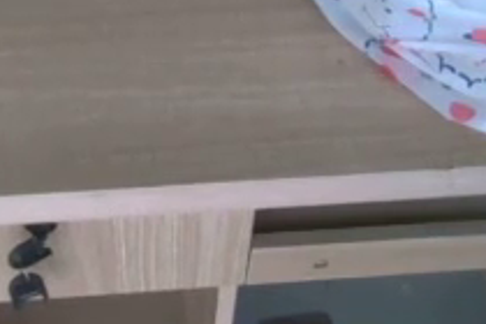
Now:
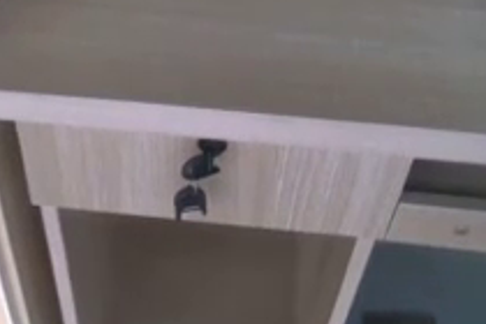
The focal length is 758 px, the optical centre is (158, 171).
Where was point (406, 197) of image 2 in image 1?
[257, 242]
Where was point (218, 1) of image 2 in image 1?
[27, 63]
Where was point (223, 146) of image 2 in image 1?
[52, 227]
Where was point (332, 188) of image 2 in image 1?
[178, 246]
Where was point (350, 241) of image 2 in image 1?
[212, 290]
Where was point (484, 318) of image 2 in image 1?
[376, 305]
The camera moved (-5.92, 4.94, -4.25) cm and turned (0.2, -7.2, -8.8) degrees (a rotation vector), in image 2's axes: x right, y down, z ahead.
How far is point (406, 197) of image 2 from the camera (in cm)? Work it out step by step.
In image 1: (257, 242)
Lens distortion: small
With the camera's turn undone = (257, 242) rotated by (-0.2, 7.2, 8.8) degrees = (343, 268)
Disparity in y = 268 − 197 = 71 px
Pixels from centre = 268 − 171 = 97 px
Depth = (focal length × move down − pixels from centre × move ahead) ÷ disparity = (758 × 4.94 − 97 × (-4.25)) ÷ 71 = (3744.52 − (-412.25)) ÷ 71 = 4156.77 ÷ 71 = 58.5 cm
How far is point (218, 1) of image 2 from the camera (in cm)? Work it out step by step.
In image 1: (27, 63)
Lens distortion: small
With the camera's turn undone = (27, 63) rotated by (-0.2, 7.2, 8.8) degrees = (141, 56)
Disparity in x = 141 − 218 = -77 px
Pixels from centre = 141 − 158 = -17 px
Depth = (focal length × move right − pixels from centre × move ahead) ÷ disparity = (758 × (-5.92) − (-17) × (-4.25)) ÷ (-77) = (-4487.36 − 72.25) ÷ (-77) = -4559.61 ÷ (-77) = 59.2 cm
